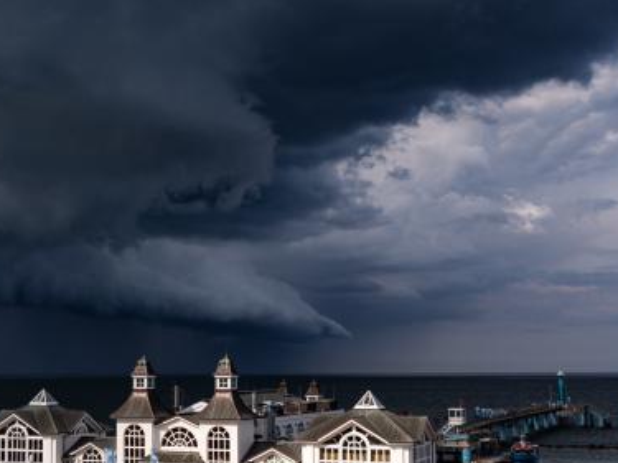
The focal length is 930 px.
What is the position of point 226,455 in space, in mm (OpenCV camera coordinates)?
(-5062, 13826, 56204)

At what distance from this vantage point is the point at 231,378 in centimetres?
5910

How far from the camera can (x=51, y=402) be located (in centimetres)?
6277

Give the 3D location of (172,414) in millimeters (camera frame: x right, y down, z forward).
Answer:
(-8802, 11871, 58785)

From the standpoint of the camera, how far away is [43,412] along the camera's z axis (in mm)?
60259

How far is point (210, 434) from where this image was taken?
56457mm

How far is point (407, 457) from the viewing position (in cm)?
5108

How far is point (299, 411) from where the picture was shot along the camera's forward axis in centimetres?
7128

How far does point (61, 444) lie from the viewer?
59.2 m

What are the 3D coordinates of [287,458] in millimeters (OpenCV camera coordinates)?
(-1292, 13449, 54211)

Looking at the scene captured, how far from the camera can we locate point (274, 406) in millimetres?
66370

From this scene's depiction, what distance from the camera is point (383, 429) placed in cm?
5201
